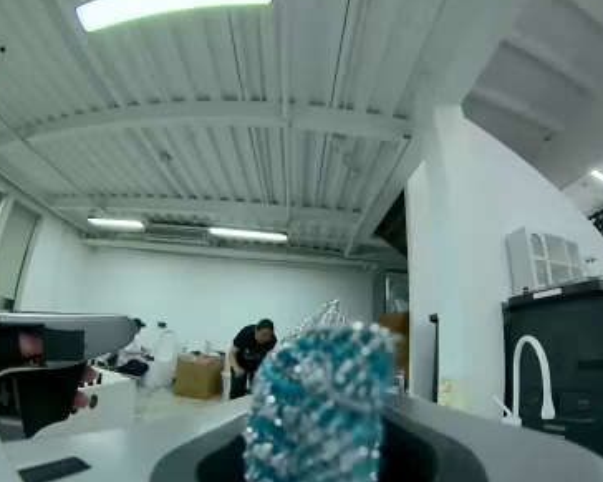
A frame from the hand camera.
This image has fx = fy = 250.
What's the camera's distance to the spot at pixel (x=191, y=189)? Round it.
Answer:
337 cm.
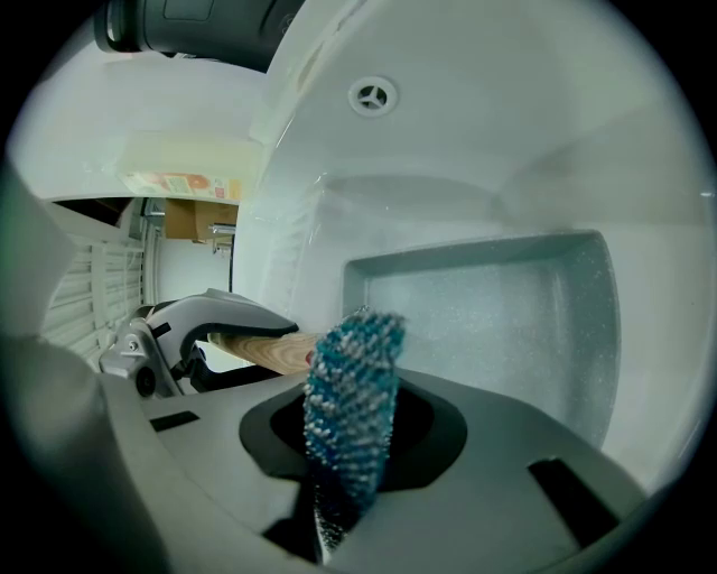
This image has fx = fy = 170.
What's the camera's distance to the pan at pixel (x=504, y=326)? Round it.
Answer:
11 cm.
